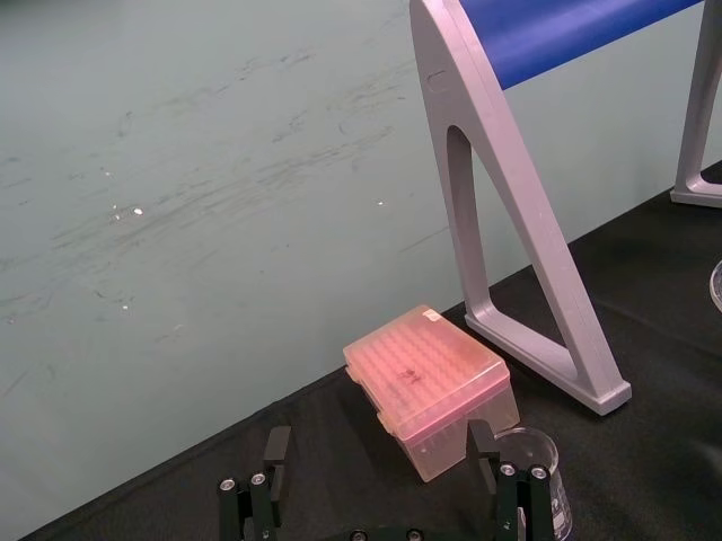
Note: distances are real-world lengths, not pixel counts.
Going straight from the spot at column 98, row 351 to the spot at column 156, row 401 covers 0.118 m.
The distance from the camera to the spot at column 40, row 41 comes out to 0.522 m.
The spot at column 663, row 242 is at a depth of 0.392 m.
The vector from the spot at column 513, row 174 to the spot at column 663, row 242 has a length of 0.223 m.
